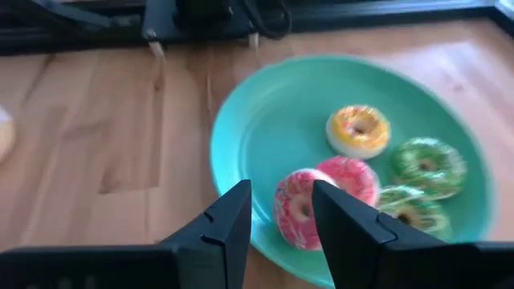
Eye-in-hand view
Operator: Does the gripper's pointing line miss the teal plate @ (268, 140) by more than 40 mm? Reply YES or NO.
Robot: NO
Operator: Tell me: right or left, which direction moves the gripper toward the pale green iced donut @ (429, 164)?
Robot: Right
Operator: Given the pink sprinkled donut @ (293, 212) and the yellow donut @ (357, 124), which one is farther from the end-effector's fingertips?
Robot: The yellow donut
Operator: The pink sprinkled donut @ (293, 212) remains still. In the picture, must the pale green iced donut @ (429, 164) travel down or up to get to it?
Robot: Down
